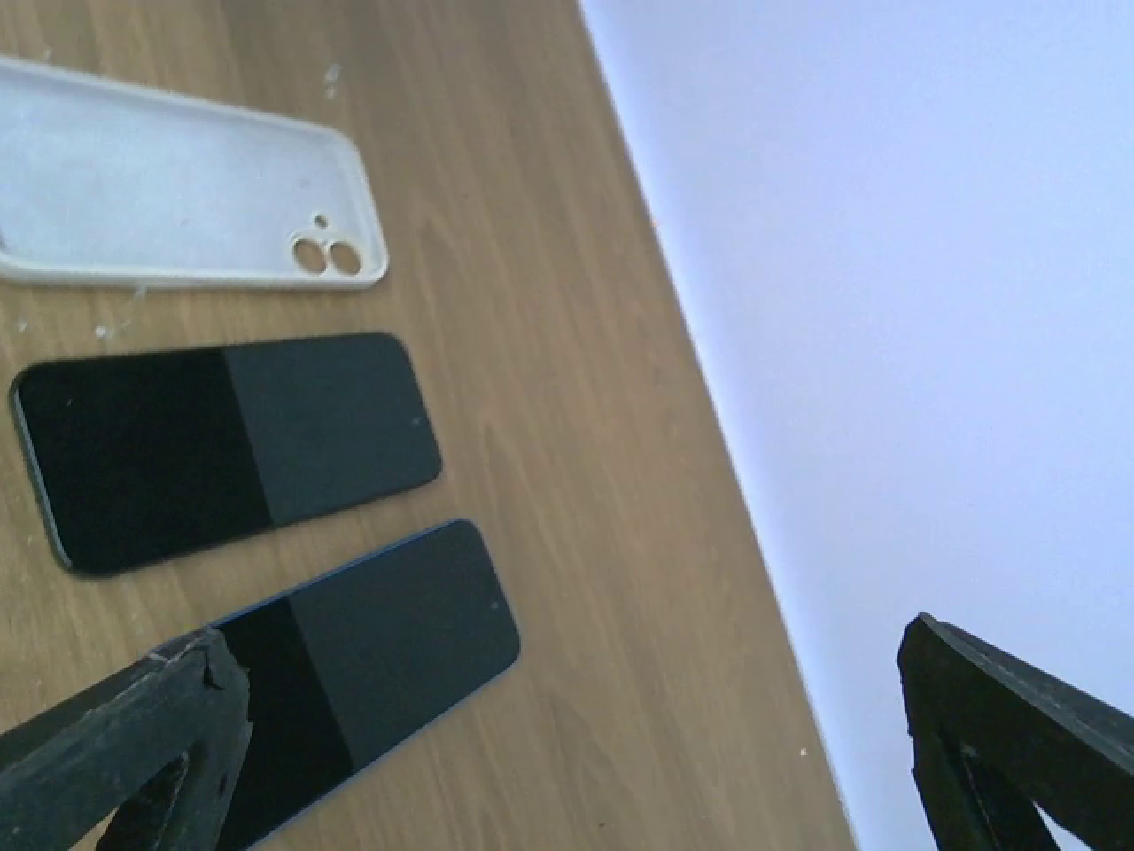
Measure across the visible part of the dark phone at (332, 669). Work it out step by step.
Physical size: about 7.1 cm
Edge pixels: (282, 595), (388, 750)
Apparent size = sqrt((388 - 282)^2 + (750 - 595)^2) = 188 px
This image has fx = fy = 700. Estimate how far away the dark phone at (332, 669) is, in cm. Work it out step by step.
Depth = focal length * physical size / apparent size = 700 * 7.1 / 188 = 26.4 cm
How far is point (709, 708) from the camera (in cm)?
42.1
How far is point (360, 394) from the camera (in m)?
0.291
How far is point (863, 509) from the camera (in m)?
0.500
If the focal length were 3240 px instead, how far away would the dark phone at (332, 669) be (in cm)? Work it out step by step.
Depth = focal length * physical size / apparent size = 3240 * 7.1 / 188 = 122.4 cm
